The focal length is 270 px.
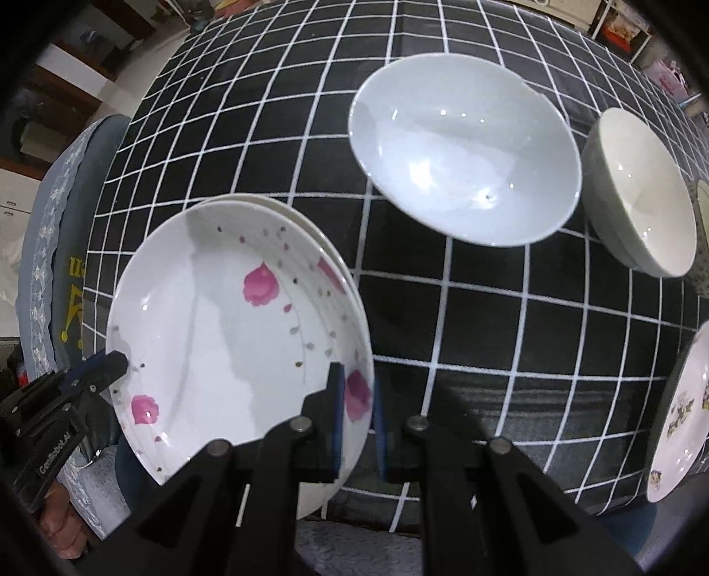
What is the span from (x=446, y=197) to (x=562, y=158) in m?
0.078

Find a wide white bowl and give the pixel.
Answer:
(465, 146)

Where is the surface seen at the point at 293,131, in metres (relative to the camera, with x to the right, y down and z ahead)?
(-0.043, -0.116, 0.157)

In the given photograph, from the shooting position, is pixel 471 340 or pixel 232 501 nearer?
pixel 232 501

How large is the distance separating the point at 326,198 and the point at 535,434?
19.1cm

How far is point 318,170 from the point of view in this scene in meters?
0.152

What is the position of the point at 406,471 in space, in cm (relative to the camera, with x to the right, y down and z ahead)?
(1.4, 4.7, 6.3)

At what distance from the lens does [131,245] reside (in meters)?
0.184

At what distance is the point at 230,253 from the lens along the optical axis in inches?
5.09

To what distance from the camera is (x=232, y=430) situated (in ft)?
0.422

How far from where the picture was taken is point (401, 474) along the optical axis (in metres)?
0.063

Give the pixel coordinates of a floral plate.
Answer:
(683, 412)

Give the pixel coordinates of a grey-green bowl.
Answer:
(643, 191)

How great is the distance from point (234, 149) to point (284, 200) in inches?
2.80

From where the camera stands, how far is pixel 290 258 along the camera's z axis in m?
0.121

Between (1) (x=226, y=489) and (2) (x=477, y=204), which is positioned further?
(2) (x=477, y=204)

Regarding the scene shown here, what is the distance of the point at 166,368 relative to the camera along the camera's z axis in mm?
133

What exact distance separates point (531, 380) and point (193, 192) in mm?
263

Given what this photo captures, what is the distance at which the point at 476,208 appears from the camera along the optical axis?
5.30 inches

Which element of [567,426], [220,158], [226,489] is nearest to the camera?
[226,489]
